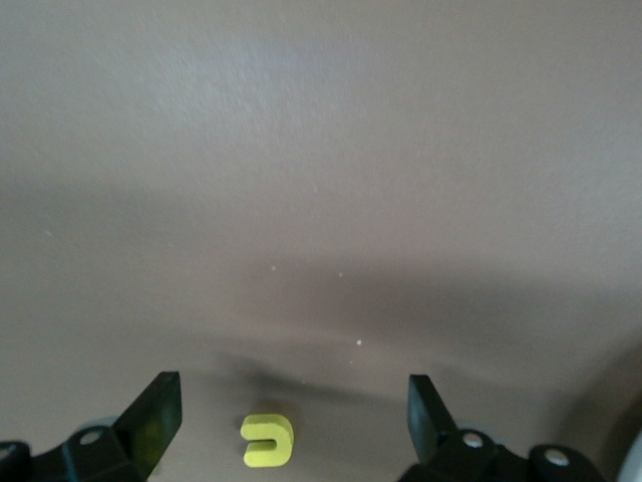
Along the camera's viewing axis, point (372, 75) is 172 millimeters out.
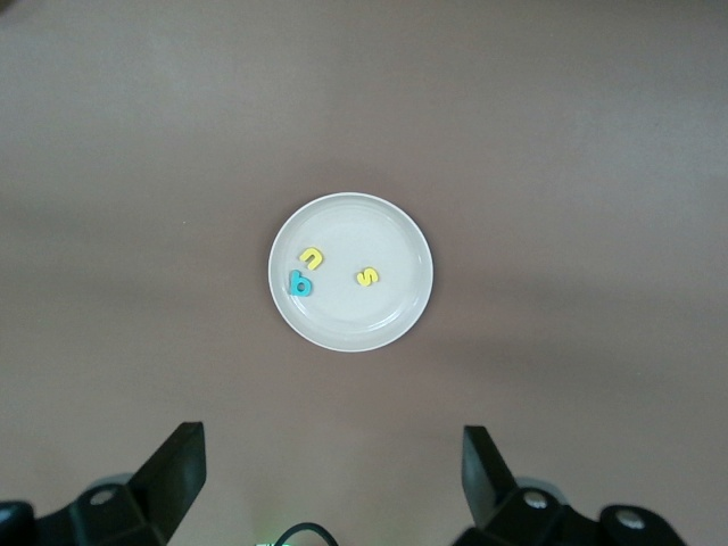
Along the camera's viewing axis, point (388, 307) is 559 millimeters out.
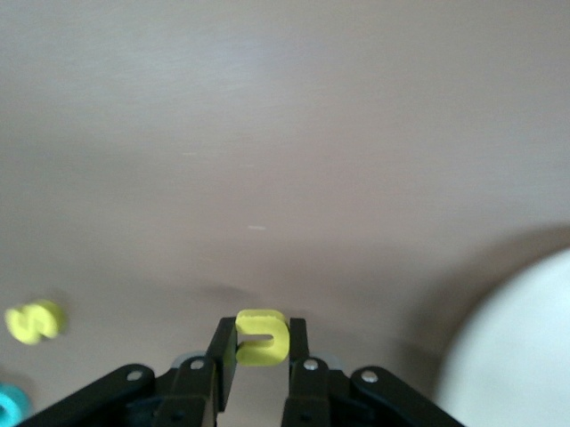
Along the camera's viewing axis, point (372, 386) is 105 millimeters out.
